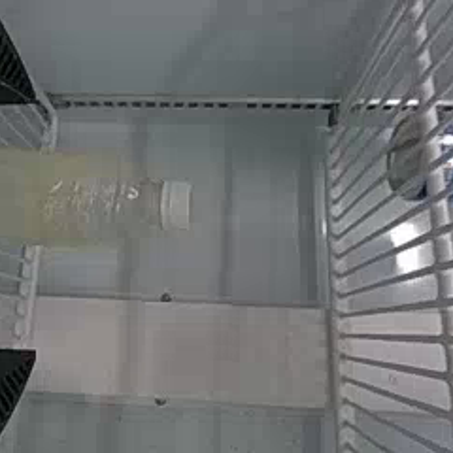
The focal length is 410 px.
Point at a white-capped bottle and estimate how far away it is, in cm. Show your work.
Position in the image: (63, 199)
Endpoints: (58, 243), (63, 151)
Span in the image = √((63 − 58)² + (243 − 151)²) = 92 px
Real span ≈ 5.4 cm
Depth = focal length × real span ÷ span in the image = 410 × 5.4 ÷ 92 = 24.1 cm
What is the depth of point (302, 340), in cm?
35.9
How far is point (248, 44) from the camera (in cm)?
31.5
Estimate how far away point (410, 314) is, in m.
0.361
